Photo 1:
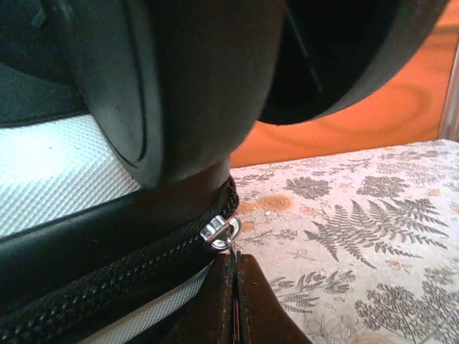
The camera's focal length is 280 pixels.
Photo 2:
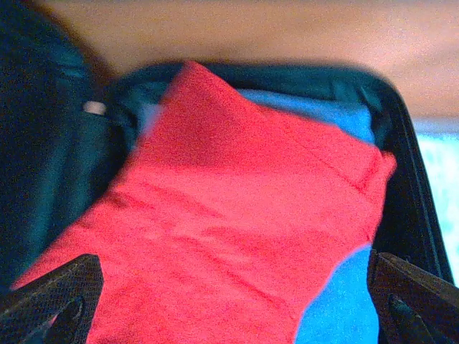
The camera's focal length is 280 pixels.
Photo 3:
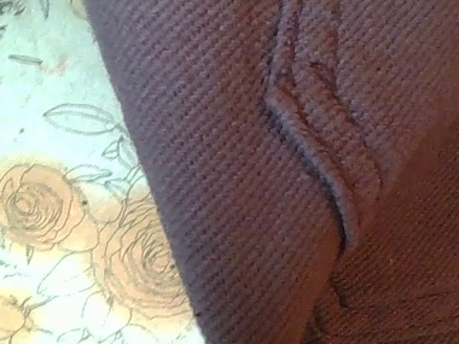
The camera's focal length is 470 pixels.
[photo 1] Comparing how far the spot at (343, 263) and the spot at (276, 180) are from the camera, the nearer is the spot at (343, 263).
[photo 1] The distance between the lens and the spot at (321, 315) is 18.8 cm.
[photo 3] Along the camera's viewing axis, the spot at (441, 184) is 12.9 cm out.
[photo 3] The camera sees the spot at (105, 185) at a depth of 14.3 cm.
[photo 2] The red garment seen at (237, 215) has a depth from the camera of 25.2 cm.
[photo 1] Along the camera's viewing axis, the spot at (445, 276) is 20.9 cm out.
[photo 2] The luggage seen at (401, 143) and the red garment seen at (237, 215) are 18.0 cm apart.
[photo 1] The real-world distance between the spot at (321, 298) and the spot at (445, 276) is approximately 9.9 cm.
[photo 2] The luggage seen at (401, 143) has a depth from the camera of 27.7 cm.
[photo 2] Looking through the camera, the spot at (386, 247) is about 27.0 cm away.
